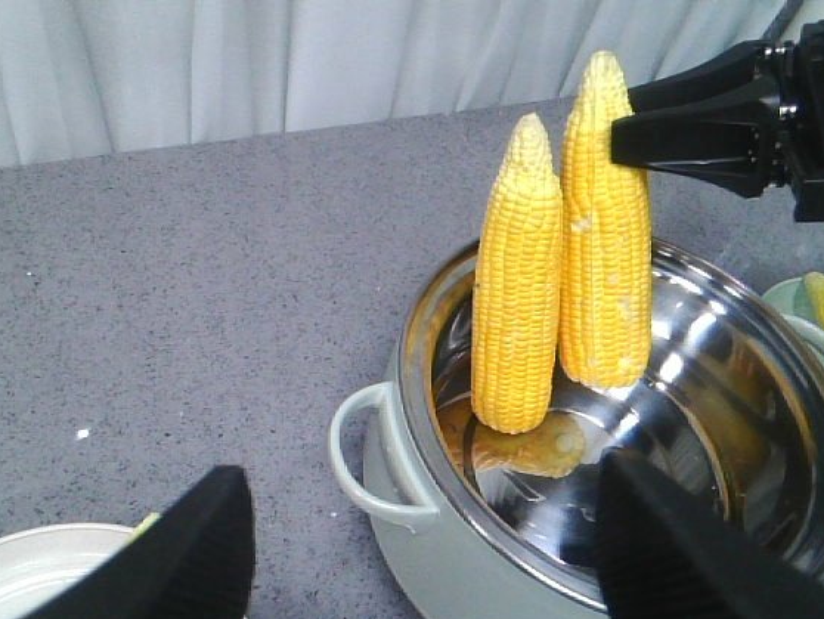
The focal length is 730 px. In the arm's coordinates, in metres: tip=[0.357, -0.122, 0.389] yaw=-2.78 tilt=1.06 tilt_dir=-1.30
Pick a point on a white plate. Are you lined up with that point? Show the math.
White plate: pixel (28, 568)
Spot straight below the gripper: below the picture
Error right in the picture: about -0.151 m
Error up in the picture: about 0.083 m
Picture right, in the arm's axes = (cos(yaw), sin(yaw)) = (cos(-2.78), sin(-2.78)) = (-0.935, -0.354)
Picture up, in the arm's axes = (-sin(yaw), cos(yaw)) = (0.354, -0.935)
Move = error right * picture right + error up * picture up = -0.151 * (-0.935, -0.354) + 0.083 * (0.354, -0.935) = (0.171, -0.024) m
Target = tip + move = (0.357, -0.122) + (0.171, -0.024) = (0.528, -0.146) m
Length of the move = sqrt(0.171^2 + (-0.024)^2) = 0.173 m
Lined up (within 0.02 m)? 0.173 >= 0.02, so no
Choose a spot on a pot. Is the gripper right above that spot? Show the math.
Pot: pixel (733, 409)
Spot straight below the gripper: below the picture
Error right in the picture: about 0.225 m
Error up in the picture: about 0.176 m
Picture right, in the arm's axes = (cos(yaw), sin(yaw)) = (cos(-2.78), sin(-2.78)) = (-0.935, -0.354)
Picture up, in the arm's axes = (-sin(yaw), cos(yaw)) = (0.354, -0.935)
Move = error right * picture right + error up * picture up = 0.225 * (-0.935, -0.354) + 0.176 * (0.354, -0.935) = (-0.148, -0.244) m
Target = tip + move = (0.357, -0.122) + (-0.148, -0.244) = (0.209, -0.366) m
Length of the move = sqrt((-0.148)^2 + (-0.244)^2) = 0.285 m
Lined up (within 0.02 m)? 0.285 >= 0.02, so no
